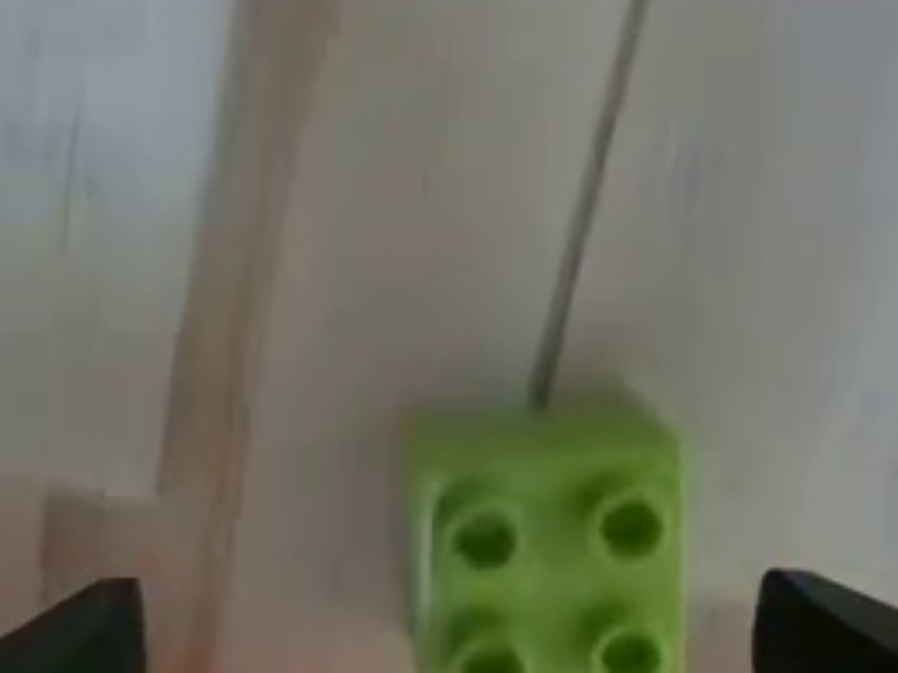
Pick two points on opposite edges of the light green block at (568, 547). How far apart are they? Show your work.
Actual size ≈ 3.1 cm
Edge pixels: (407, 557), (682, 541)
Size in the image = √((682 - 407)² + (557 - 541)²) = 275 px
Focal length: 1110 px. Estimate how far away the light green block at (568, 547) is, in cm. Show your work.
Depth = focal length × actual size / size in the image = 1110 × 3.1 / 275 = 12.5 cm
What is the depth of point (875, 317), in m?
0.14
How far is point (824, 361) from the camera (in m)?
0.14
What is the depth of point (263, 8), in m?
0.13
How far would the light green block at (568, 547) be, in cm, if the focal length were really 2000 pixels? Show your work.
Depth = focal length × actual size / size in the image = 2000 × 3.1 / 275 = 22.5 cm
